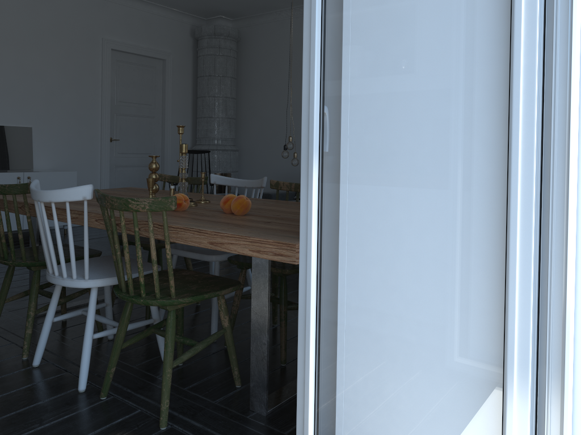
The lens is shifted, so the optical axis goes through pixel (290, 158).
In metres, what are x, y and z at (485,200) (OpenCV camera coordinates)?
(6.42, 1.39, 16.42)

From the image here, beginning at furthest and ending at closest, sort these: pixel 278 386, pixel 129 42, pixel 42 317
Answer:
1. pixel 129 42
2. pixel 42 317
3. pixel 278 386

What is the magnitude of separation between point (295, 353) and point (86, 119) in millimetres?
5048

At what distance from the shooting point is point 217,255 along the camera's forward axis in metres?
2.61

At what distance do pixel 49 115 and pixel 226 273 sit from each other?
11.4ft

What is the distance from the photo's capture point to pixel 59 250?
206 cm

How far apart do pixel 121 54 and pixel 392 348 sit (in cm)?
1243

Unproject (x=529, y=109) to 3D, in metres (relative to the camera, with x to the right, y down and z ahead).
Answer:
(0.46, -0.10, 0.97)

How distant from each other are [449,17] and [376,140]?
4.70m

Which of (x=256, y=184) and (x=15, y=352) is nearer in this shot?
(x=15, y=352)

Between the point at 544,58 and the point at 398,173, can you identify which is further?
the point at 398,173

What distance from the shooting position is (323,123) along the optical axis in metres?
16.4

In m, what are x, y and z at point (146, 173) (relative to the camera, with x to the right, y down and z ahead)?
(-2.10, 0.23, 7.30)

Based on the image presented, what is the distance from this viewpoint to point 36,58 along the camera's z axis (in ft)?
19.5

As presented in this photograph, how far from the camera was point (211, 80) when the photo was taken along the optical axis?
298 inches

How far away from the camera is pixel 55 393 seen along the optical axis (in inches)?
78.9

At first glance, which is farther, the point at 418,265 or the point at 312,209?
the point at 418,265

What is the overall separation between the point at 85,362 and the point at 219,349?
2.17 feet

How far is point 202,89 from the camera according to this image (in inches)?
300

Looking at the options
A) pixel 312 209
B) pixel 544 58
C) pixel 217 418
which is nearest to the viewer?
pixel 544 58

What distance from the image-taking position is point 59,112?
618cm

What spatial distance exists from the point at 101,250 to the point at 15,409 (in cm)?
313

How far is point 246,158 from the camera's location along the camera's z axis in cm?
792
